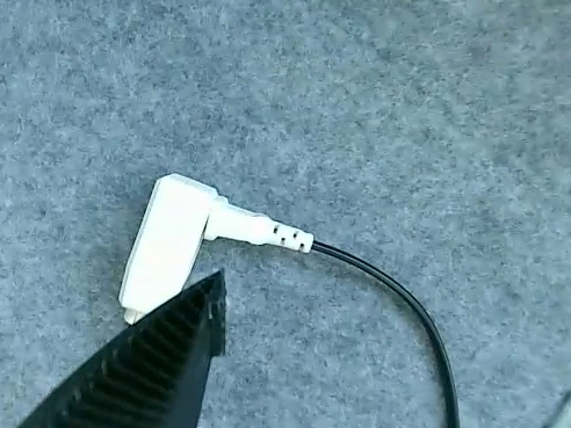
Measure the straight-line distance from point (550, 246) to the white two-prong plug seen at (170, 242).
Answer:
about 13.6 centimeters
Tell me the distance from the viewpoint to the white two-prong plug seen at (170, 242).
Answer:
about 17.3 centimeters
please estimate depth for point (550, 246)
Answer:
about 19.6 centimeters
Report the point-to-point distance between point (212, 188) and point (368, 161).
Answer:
about 5.9 centimeters
